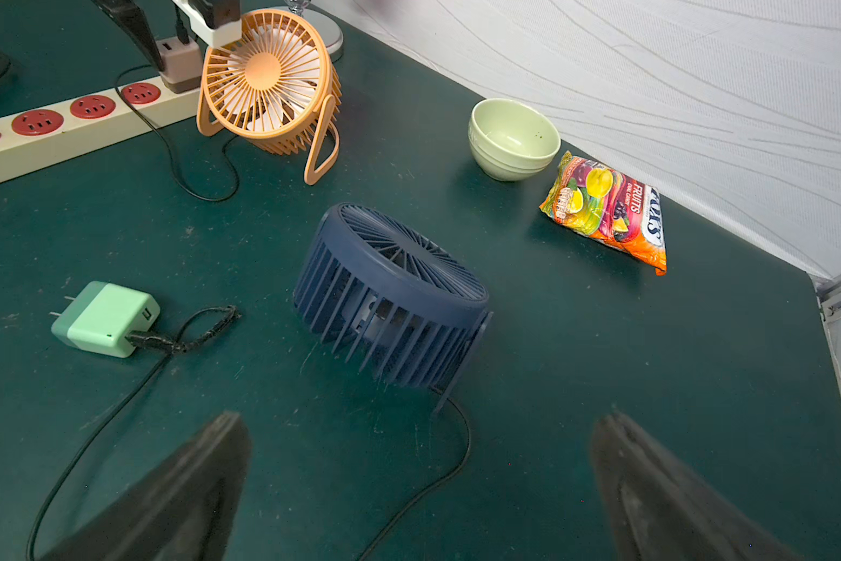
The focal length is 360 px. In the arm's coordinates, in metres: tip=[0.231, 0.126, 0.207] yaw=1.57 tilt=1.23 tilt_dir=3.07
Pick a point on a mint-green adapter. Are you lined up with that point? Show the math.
Mint-green adapter: pixel (104, 317)
Going straight down, the gripper lands at: (356, 536)
Offset right in the image ≈ -0.195 m
Offset up in the image ≈ 0.106 m
Image right, in the arm's axes = (cos(yaw), sin(yaw)) = (cos(1.57), sin(1.57)) = (0.001, 1.000)
Image up, in the arm's axes = (-sin(yaw), cos(yaw)) = (-1.000, 0.001)
Move = offset right × image right + offset up × image up = -0.195 × (0.001, 1.000) + 0.106 × (-1.000, 0.001) = (-0.106, -0.195) m
Goal = tip + move = (0.231, 0.126) + (-0.106, -0.195) = (0.125, -0.069) m
Length of the move = √((-0.106)² + (-0.195)²) = 0.222 m
Lined up (within 0.02 m)? 0.222 ≥ 0.02, so no
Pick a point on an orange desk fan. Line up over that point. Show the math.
Orange desk fan: pixel (267, 76)
Going straight down, the gripper lands at: (356, 536)
Offset right in the image ≈ -0.139 m
Offset up in the image ≈ 0.333 m
Image right, in the arm's axes = (cos(yaw), sin(yaw)) = (cos(1.57), sin(1.57)) = (0.001, 1.000)
Image up, in the arm's axes = (-sin(yaw), cos(yaw)) = (-1.000, 0.001)
Move = offset right × image right + offset up × image up = -0.139 × (0.001, 1.000) + 0.333 × (-1.000, 0.001) = (-0.333, -0.139) m
Goal = tip + move = (0.231, 0.126) + (-0.333, -0.139) = (-0.102, -0.013) m
Length of the move = √((-0.333)² + (-0.139)²) = 0.361 m
Lined up before the move (within 0.02 m)? 0.361 ≥ 0.02, so no
